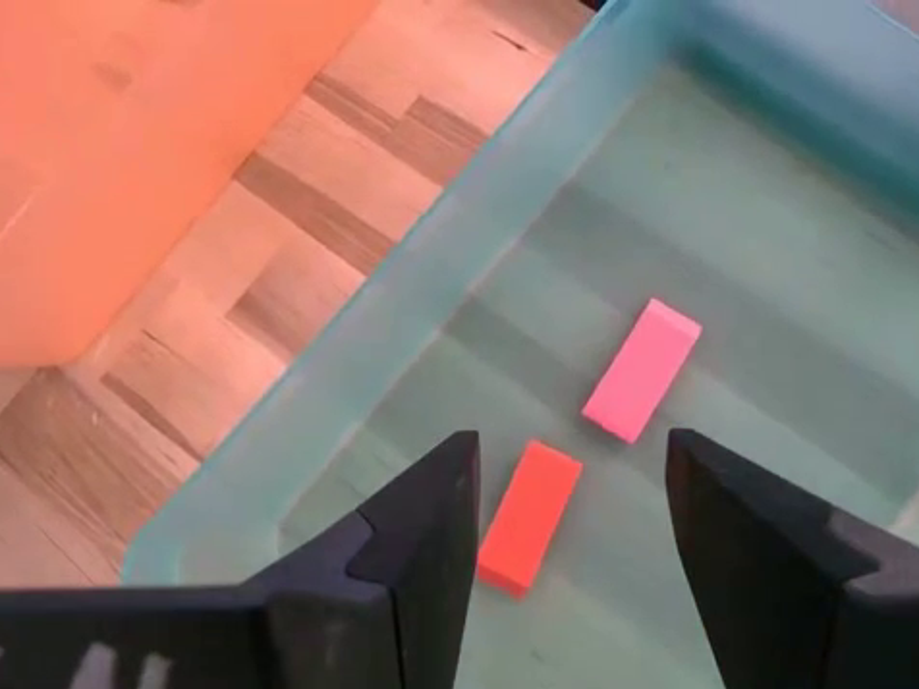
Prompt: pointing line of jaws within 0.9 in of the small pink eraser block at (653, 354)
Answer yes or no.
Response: No

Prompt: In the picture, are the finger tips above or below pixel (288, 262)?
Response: In the picture, the finger tips are below pixel (288, 262).

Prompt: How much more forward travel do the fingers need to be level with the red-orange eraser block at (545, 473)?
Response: 8.9 cm along the approach axis.

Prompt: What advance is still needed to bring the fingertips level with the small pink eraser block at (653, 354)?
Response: 11.1 cm forward.

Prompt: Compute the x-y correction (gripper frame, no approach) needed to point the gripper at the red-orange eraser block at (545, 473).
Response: The alignment correction needed for the red-orange eraser block at (545, 473) in the gripper's own frame is 0.3 cm left and 5.9 cm down.

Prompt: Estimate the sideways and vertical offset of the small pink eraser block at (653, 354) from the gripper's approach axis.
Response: It's 3.5 cm right and 2.4 cm down in the gripper's frame.

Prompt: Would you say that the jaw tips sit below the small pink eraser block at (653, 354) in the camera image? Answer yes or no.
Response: Yes.

